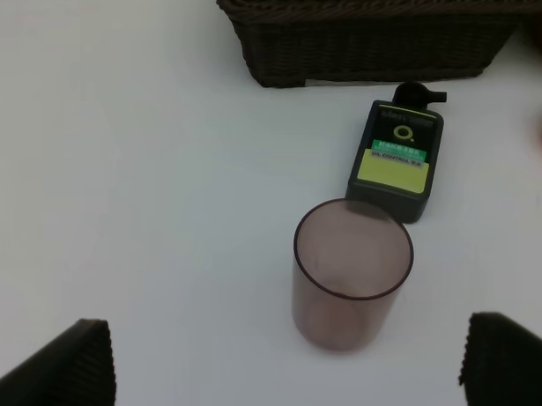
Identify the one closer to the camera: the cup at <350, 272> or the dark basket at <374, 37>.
the cup

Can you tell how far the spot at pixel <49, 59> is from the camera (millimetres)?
554 mm

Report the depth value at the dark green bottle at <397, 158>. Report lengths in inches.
17.1 in

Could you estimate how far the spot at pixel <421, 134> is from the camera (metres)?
0.450 m

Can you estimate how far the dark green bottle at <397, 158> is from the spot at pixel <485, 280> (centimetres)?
11.6 cm

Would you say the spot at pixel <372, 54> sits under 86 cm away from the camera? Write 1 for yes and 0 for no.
1

